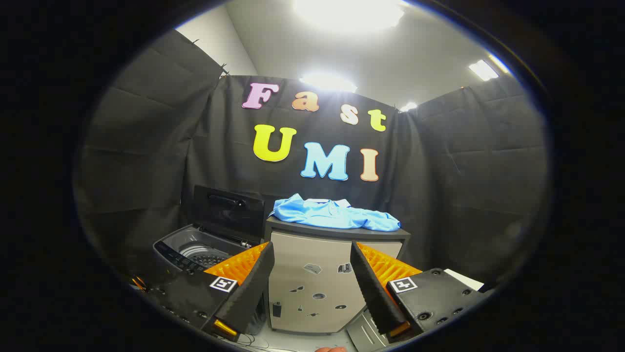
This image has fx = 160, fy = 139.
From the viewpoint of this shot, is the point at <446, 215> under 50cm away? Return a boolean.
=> false
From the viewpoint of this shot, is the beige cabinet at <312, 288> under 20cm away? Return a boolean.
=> false
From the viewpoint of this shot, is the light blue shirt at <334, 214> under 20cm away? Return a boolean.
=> false
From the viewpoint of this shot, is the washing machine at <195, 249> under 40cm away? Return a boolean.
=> false
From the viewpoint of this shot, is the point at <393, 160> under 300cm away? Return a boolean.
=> true
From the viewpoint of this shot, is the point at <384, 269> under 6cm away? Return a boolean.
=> false
